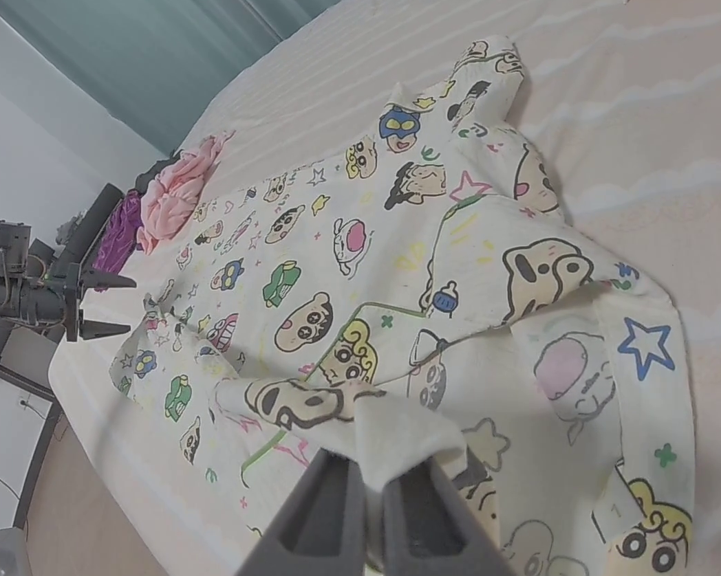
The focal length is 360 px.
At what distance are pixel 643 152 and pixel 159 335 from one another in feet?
1.644

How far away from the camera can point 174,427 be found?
31.1cm

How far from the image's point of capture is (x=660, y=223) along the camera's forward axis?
0.458 feet

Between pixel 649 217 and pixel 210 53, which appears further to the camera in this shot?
pixel 210 53

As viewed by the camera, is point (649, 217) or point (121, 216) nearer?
point (649, 217)

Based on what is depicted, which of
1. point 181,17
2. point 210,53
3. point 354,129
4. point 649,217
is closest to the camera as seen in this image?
point 649,217

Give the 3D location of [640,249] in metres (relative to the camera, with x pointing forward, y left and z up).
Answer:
(0.142, -0.133, 0.014)

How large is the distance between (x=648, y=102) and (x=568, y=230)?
0.120 m

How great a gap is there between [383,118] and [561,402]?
0.890 ft

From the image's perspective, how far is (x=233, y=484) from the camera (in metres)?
0.220

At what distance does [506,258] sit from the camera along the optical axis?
6.16 inches

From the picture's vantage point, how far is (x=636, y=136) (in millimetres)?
164

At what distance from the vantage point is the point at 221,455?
0.236 meters

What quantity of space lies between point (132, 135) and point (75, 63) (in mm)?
746

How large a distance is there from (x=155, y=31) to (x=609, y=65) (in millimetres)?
2248

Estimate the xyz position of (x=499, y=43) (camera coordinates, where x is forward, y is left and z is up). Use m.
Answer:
(0.258, -0.126, 0.214)

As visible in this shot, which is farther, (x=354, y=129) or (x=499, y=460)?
(x=354, y=129)

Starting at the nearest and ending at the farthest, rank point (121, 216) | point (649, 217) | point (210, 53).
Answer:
point (649, 217) < point (121, 216) < point (210, 53)

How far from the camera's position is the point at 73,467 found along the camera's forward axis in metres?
1.542

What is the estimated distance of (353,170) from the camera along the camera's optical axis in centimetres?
32.3

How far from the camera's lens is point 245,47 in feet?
5.005

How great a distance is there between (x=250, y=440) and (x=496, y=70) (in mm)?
336

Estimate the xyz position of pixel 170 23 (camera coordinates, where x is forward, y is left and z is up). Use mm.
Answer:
(1439, 1043, 1382)
